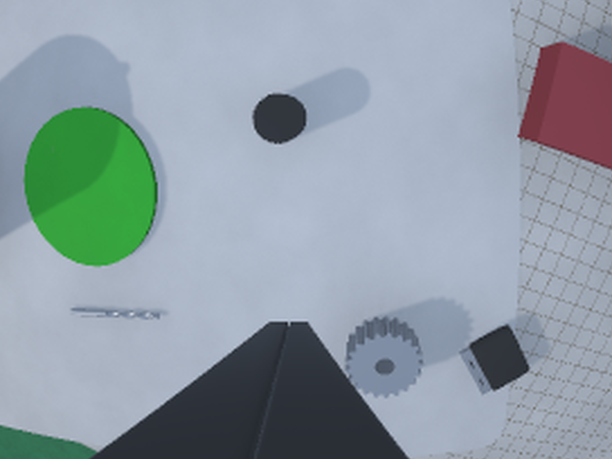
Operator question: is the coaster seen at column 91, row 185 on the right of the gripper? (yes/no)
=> no
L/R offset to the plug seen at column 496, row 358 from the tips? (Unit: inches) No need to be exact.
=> right: 4
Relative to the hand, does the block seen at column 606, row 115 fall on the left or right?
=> right
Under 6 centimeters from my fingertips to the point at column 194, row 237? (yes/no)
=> no
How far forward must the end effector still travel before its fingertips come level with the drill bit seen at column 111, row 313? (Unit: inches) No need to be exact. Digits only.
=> 5
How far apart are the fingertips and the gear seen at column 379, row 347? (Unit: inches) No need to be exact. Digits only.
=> 5
